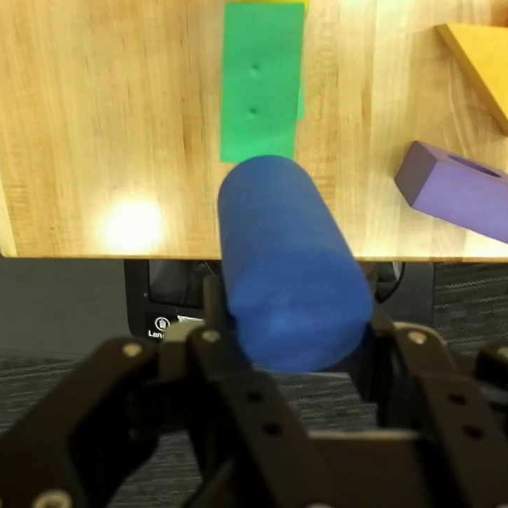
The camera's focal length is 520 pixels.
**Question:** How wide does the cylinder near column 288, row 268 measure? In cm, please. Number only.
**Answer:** 3.9

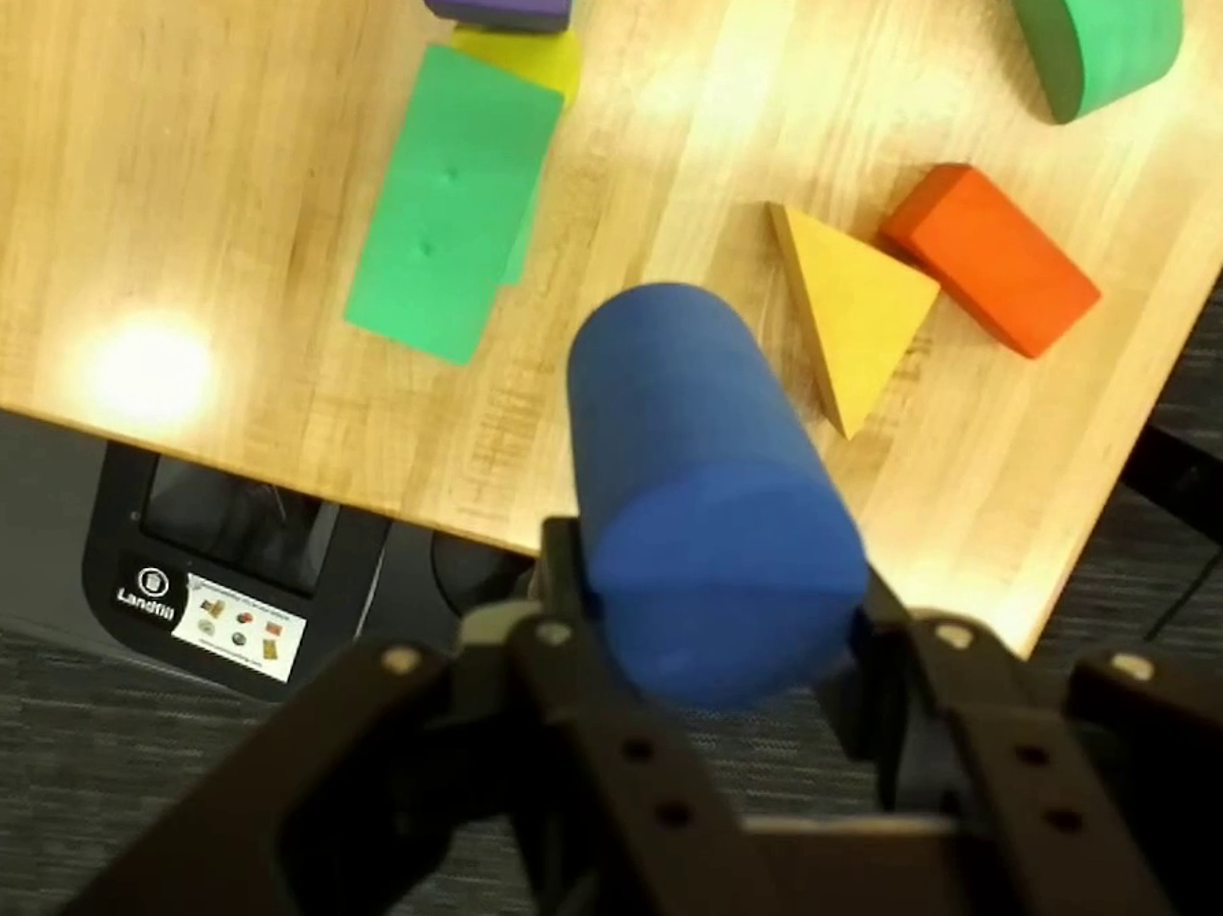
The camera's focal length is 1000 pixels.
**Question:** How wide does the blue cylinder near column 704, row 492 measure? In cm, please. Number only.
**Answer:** 3.6

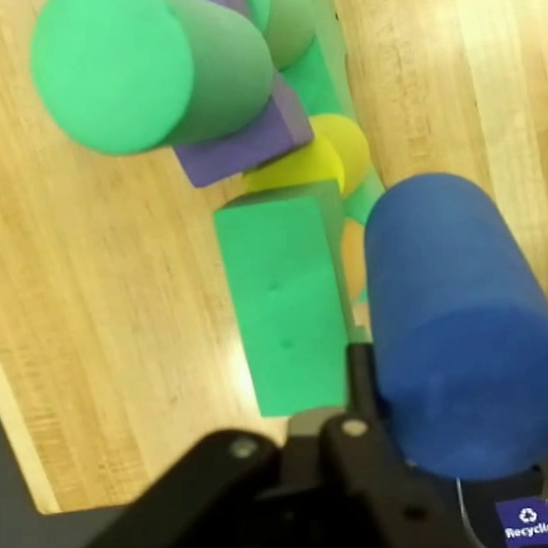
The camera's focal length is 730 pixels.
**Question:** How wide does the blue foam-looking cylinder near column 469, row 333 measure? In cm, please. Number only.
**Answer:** 3.6

